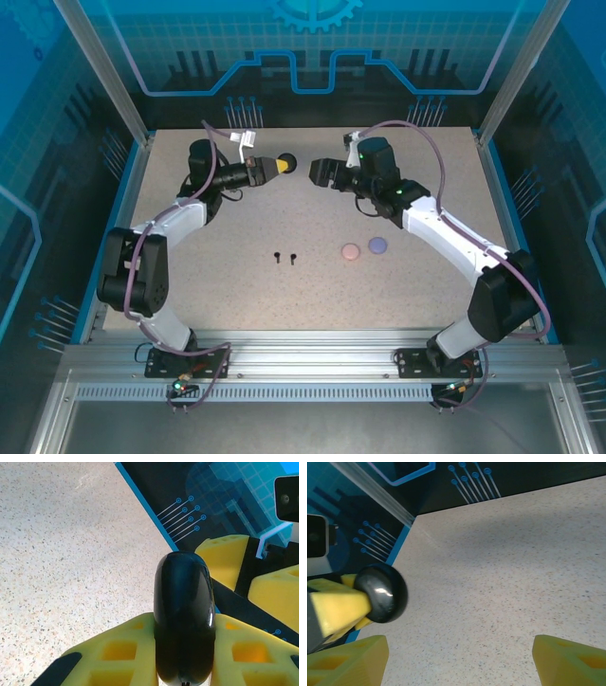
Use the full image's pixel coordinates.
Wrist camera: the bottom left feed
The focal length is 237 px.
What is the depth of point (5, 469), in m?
0.385
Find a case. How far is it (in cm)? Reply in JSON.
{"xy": [185, 617], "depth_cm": 6.9}
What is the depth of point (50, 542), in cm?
38.4
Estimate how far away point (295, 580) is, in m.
0.136
